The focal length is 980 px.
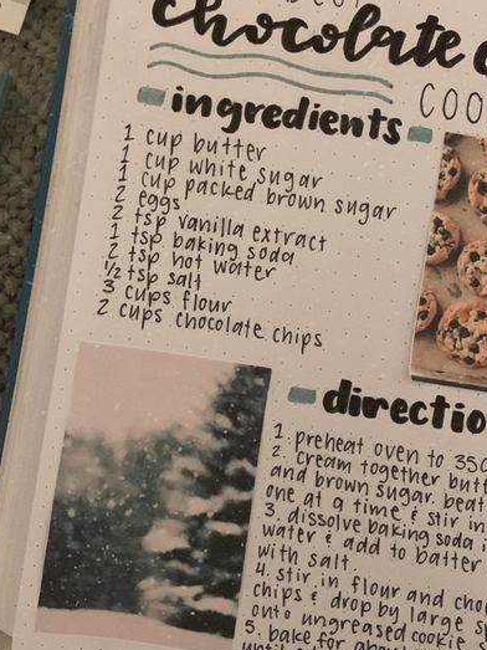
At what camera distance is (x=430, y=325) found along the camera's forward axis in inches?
15.5

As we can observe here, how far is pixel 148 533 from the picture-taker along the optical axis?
394mm

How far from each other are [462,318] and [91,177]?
16 centimetres

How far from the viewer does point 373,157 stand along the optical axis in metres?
0.39

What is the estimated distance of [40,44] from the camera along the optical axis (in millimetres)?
422

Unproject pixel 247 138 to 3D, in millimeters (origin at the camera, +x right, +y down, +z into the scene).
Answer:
(2, -75, 392)

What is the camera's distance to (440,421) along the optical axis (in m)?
0.39

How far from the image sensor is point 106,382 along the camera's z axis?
390 millimetres

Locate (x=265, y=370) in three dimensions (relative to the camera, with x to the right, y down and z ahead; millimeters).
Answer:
(9, 18, 393)

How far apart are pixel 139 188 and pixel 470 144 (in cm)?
13

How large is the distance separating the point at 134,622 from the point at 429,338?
16cm

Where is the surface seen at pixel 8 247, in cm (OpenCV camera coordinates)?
(-10, -3, 41)

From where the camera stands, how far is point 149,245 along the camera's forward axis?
15.4 inches

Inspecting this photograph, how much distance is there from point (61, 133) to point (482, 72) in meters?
0.17

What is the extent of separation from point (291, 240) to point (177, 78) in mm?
80

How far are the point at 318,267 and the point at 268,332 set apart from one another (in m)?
0.03

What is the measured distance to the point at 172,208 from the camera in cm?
39

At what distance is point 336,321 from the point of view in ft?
1.29
